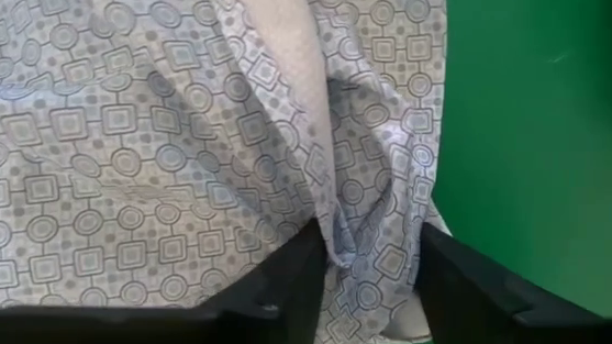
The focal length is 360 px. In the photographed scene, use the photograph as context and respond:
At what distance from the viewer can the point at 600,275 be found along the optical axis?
0.106 metres

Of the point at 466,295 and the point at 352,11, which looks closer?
the point at 466,295

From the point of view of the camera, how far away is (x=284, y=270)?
0.238ft

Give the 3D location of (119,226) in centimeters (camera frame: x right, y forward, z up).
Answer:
(-5.3, 10.4, -1.6)

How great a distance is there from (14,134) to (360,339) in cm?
11.1

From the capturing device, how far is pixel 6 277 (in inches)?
4.00

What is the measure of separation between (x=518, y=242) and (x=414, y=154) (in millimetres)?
46

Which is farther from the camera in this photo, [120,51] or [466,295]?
[120,51]

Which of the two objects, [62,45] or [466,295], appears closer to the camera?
[466,295]

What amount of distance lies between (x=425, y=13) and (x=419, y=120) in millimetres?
32

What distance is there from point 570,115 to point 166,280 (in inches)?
5.19

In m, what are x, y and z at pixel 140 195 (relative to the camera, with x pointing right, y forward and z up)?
(-0.047, 0.104, -0.007)

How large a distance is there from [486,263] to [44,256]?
11.5 centimetres

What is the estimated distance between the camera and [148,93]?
0.336 ft

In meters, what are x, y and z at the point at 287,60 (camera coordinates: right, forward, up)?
(-0.005, 0.099, 0.030)

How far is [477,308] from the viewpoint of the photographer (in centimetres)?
6.4

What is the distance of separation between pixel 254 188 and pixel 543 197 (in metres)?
0.089

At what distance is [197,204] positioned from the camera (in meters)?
0.104

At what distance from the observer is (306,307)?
75 millimetres

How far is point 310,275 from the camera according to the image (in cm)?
7.8

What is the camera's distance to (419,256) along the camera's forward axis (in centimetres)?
9.5
